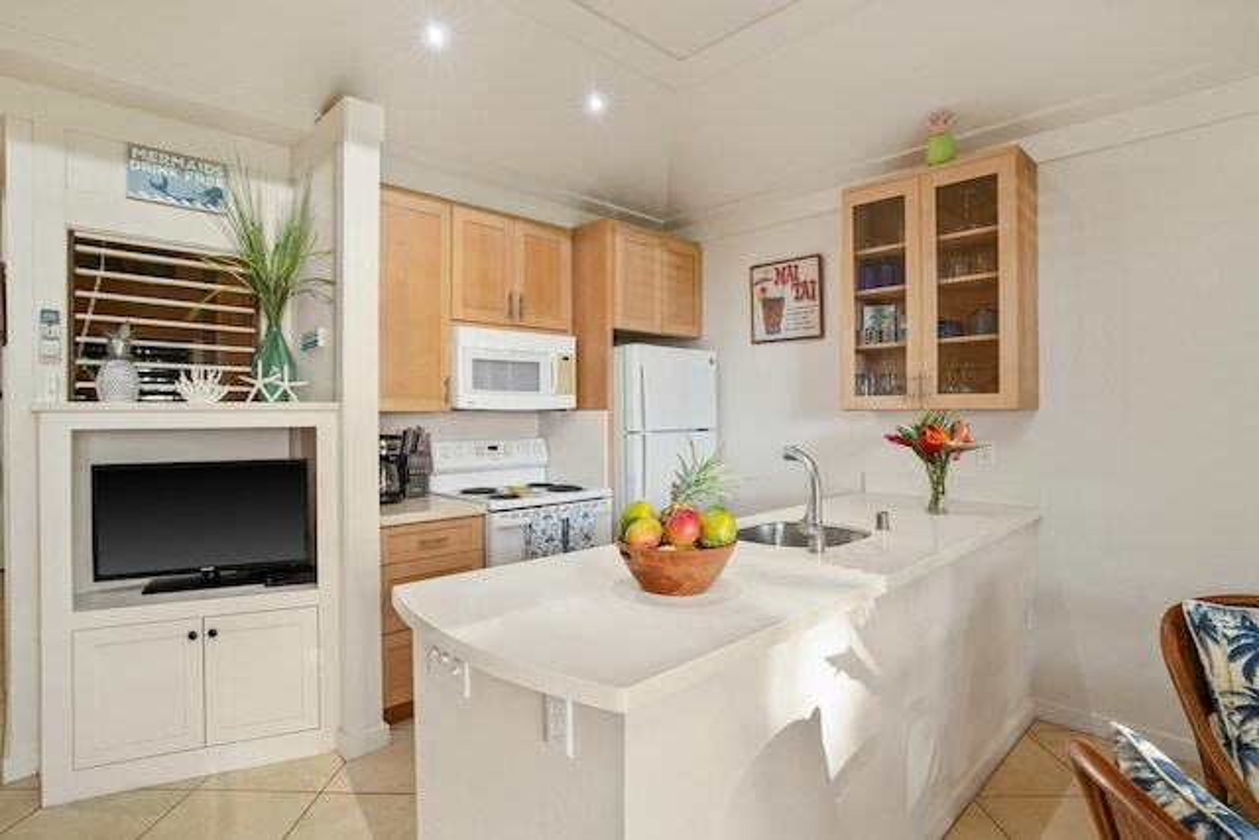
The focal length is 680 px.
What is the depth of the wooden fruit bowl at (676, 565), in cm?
149.8
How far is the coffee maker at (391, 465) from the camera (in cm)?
336.7
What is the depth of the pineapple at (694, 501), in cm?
160.9
